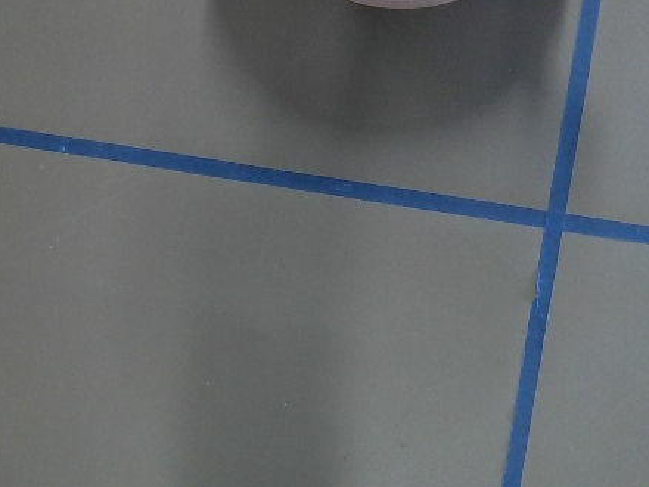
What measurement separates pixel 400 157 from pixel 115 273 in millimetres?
183

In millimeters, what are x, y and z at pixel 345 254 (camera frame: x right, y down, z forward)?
(13, 7, 398)

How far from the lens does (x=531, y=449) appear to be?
38.4cm

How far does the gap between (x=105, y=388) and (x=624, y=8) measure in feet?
1.232

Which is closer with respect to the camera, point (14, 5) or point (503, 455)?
point (503, 455)

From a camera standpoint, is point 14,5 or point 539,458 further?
point 14,5

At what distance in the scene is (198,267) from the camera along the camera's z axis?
403 millimetres

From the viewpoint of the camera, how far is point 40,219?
1.350ft

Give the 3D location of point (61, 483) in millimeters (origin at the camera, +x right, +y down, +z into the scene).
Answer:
(-157, 143, 400)

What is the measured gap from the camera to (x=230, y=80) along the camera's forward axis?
1.342ft

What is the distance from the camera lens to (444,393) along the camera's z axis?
389mm

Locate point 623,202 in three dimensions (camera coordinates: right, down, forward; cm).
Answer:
(17.0, -2.3, 38.9)

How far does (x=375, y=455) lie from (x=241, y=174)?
0.182 metres

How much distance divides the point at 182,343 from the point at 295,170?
12.2 cm

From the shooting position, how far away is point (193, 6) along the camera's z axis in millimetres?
414

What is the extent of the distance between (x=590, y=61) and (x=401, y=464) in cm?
25.6

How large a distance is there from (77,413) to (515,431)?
257mm

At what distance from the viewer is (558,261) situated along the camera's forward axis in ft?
1.279

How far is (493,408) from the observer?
1.269ft

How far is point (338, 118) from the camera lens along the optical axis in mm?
403

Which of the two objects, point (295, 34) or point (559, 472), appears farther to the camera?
point (295, 34)
